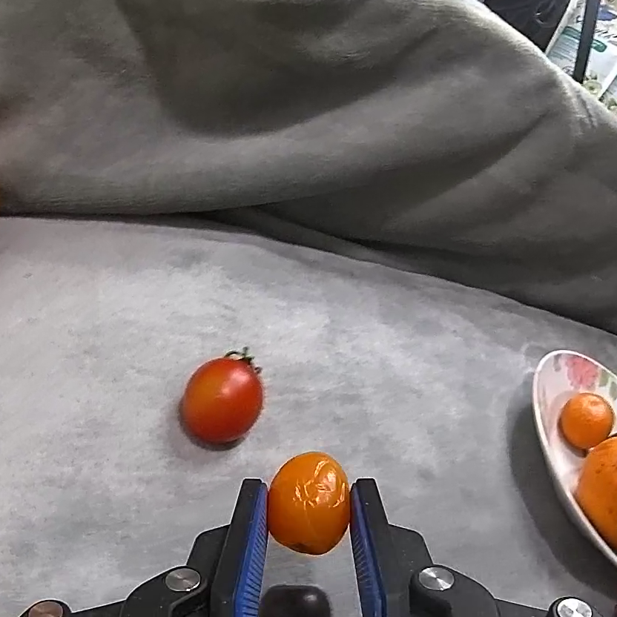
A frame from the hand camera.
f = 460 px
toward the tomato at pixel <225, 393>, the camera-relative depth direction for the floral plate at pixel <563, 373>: closer
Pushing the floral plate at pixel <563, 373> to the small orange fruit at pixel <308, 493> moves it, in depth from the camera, closer
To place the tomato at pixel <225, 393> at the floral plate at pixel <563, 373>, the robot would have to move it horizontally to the right in the image.
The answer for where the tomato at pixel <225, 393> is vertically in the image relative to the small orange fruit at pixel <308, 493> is up.
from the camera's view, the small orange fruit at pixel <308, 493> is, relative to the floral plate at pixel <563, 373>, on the left.
